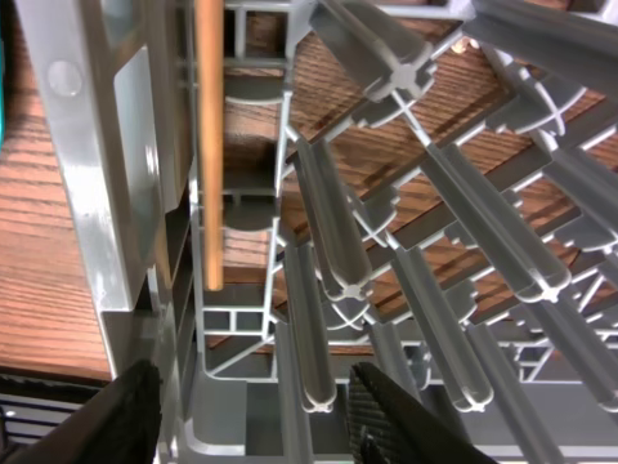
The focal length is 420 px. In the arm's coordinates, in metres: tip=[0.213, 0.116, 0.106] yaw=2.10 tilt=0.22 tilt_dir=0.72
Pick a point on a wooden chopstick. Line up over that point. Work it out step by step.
Wooden chopstick: at (210, 142)
Where the gripper would land: (243, 164)
Offset right in the picture ≈ -0.011 m
Offset up in the picture ≈ 0.021 m
Picture right, in the arm's axes = (cos(yaw), sin(yaw)) = (cos(2.10), sin(2.10)) = (-0.505, 0.863)
Picture up, in the arm's axes = (-sin(yaw), cos(yaw)) = (-0.863, -0.505)
Move = offset right × picture right + offset up × picture up = -0.011 × (-0.505, 0.863) + 0.021 × (-0.863, -0.505) = (-0.013, -0.020) m
New position = tip + move = (0.213, 0.116) + (-0.013, -0.020) = (0.200, 0.096) m
Distance to move = √((-0.013)² + (-0.020)²) = 0.024 m
Lined up before moving (within 0.02 m)? 0.024 ≥ 0.02, so no
